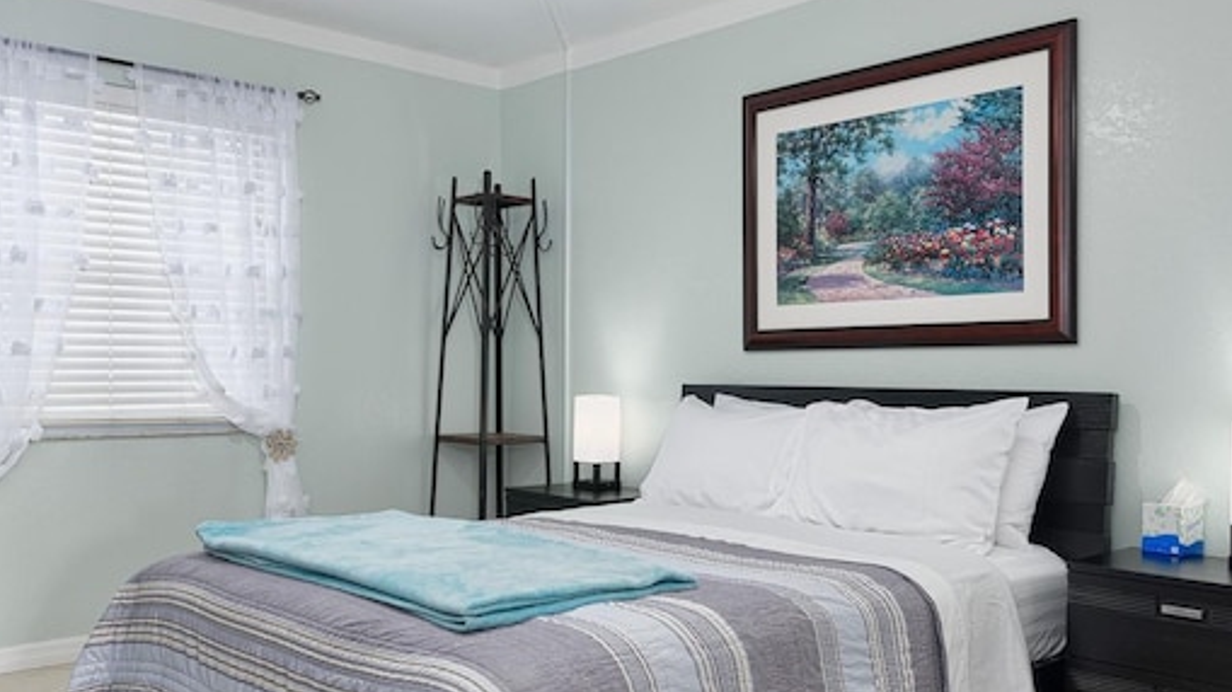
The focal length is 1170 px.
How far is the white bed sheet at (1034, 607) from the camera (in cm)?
320.7
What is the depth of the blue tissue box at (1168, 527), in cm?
319.7
